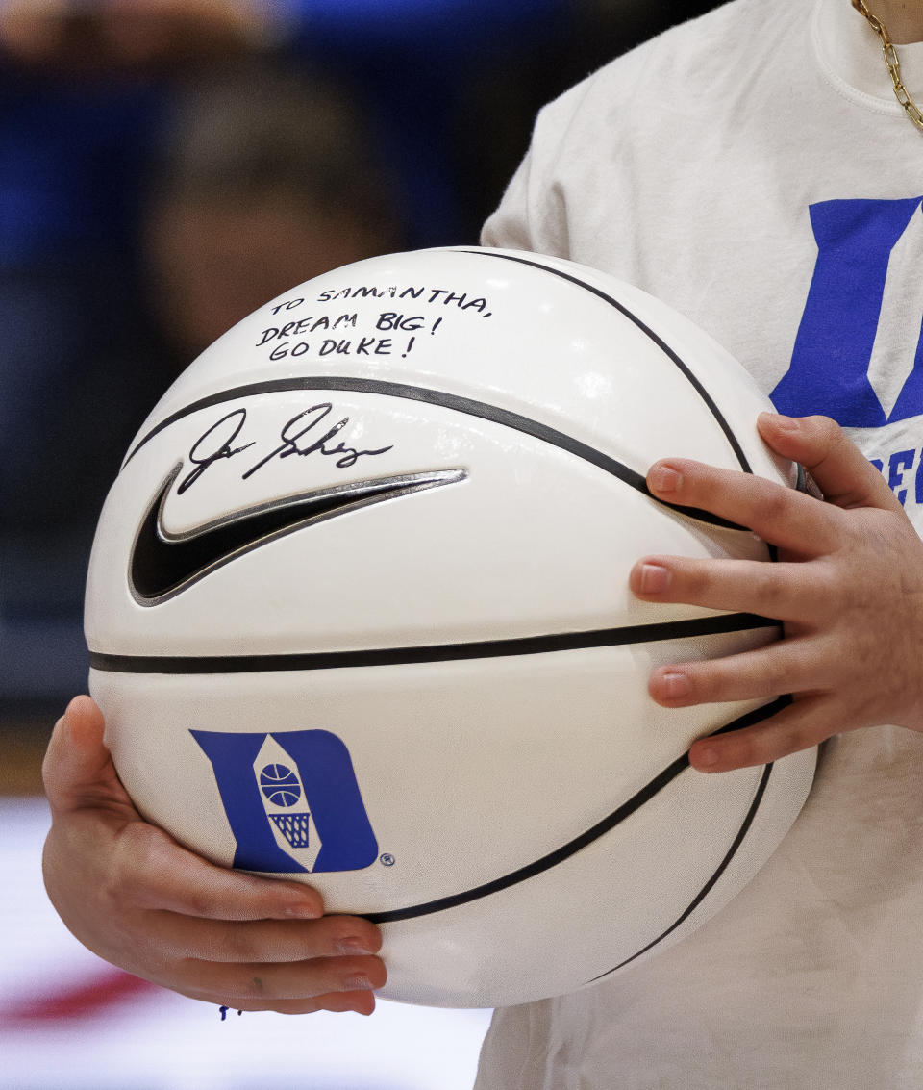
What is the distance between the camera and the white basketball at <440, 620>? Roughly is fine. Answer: I'd estimate 54 cm.
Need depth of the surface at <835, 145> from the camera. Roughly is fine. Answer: 68 cm.
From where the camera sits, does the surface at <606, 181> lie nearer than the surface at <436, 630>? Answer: Nope
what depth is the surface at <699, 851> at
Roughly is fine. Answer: 58 cm from the camera.
